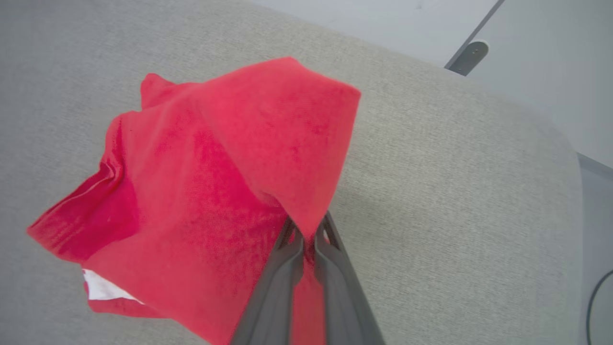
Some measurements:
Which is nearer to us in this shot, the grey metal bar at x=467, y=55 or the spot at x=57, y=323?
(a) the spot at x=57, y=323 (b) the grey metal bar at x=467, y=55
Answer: (a)
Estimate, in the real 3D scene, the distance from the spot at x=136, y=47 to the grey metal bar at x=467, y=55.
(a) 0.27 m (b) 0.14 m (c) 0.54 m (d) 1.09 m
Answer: (c)
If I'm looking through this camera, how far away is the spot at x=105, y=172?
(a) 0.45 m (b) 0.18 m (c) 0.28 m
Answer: (b)
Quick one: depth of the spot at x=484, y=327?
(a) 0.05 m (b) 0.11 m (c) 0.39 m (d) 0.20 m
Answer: (d)
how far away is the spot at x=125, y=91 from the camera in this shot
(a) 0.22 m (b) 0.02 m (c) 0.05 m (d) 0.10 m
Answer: (a)
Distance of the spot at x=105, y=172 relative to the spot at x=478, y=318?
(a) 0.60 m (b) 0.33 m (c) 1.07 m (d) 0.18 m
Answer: (b)
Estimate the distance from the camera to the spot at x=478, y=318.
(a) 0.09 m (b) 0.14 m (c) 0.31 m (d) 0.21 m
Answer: (d)
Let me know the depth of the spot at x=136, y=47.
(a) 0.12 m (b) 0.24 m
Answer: (b)
